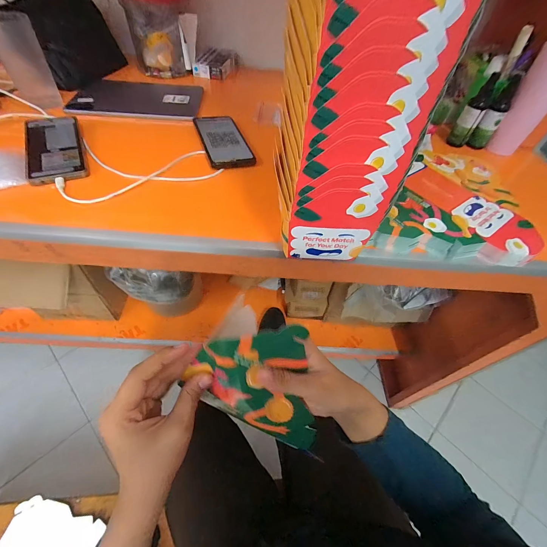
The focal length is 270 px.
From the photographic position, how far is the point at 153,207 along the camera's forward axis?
0.409m

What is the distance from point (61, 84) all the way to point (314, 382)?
0.758 m

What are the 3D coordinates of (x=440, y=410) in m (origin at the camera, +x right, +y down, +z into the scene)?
(0.615, 0.504, 1.009)

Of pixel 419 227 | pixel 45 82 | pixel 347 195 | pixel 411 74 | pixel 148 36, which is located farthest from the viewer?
pixel 148 36

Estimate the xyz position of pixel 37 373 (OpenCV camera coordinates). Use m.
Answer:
(-0.888, 0.376, 1.028)

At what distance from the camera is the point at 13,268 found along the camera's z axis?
0.692m

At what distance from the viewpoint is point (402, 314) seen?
0.794 metres

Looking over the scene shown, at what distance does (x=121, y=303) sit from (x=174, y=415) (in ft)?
3.020

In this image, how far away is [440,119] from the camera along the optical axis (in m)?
0.614

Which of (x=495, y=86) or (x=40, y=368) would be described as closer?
(x=495, y=86)

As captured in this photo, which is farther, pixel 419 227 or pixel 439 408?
pixel 439 408

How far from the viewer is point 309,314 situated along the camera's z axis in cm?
101.5

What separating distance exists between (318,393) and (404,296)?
0.645 meters

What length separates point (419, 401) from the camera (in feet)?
3.393

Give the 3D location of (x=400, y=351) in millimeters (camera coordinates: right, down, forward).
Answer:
(463, 283, 998)

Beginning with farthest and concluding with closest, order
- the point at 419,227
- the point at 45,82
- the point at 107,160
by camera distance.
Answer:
the point at 45,82 > the point at 107,160 > the point at 419,227

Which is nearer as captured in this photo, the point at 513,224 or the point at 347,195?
the point at 347,195

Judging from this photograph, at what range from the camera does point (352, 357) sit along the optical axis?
41.03 inches

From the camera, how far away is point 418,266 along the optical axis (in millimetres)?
391

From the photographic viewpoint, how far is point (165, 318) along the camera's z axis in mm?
1010

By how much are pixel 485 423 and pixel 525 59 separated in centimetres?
125.6

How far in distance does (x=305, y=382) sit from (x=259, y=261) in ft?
0.678

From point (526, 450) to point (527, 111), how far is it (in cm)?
120.1
